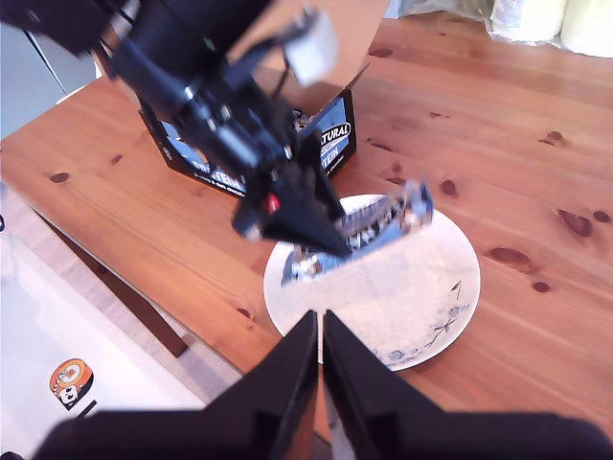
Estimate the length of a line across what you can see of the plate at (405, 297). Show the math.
Real span ≈ 18.6 cm
Edge pixels: (272, 320), (479, 278)
Span in pixels = sqrt((479 - 272)^2 + (320 - 278)^2) = 211 px
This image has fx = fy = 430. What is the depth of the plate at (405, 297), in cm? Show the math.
Distance from the camera = focal length * real span / span in pixels = 430 * 18.6 / 211 = 37.9 cm
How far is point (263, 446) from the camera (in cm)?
6.0
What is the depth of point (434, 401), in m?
0.35
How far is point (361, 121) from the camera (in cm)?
60.7
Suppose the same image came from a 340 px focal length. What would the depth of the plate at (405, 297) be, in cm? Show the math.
Distance from the camera = focal length * real span / span in pixels = 340 * 18.6 / 211 = 30.0 cm
